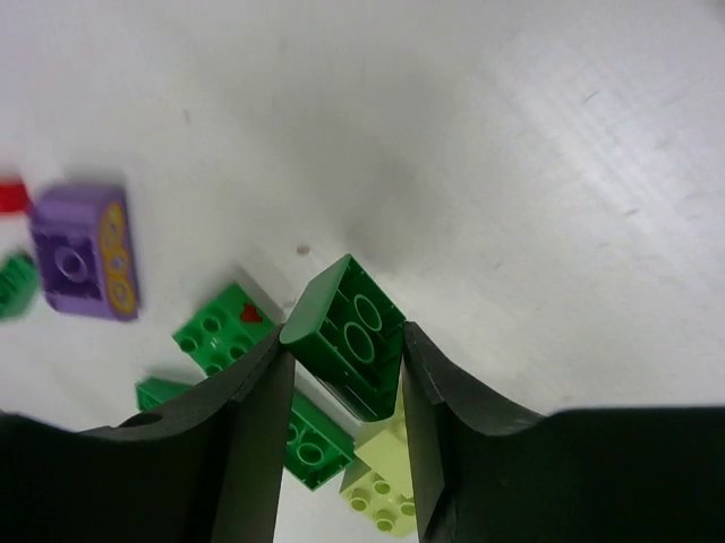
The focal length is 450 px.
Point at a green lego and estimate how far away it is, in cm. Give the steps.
Pixel: (230, 325)
Opposite edges: (193, 358), (254, 304)
Span in pixels = √((254 - 193)² + (358 - 304)²) = 81 px
Real span ≈ 3.4 cm
Distance from the camera = focal length × real span / span in pixels = 450 × 3.4 / 81 = 18.9 cm
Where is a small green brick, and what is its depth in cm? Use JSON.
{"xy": [18, 274], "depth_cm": 20.9}
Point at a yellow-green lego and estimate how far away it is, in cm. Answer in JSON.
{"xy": [370, 497], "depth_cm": 20.3}
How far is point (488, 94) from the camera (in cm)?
15.5
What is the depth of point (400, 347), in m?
0.14
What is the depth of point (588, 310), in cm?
17.6
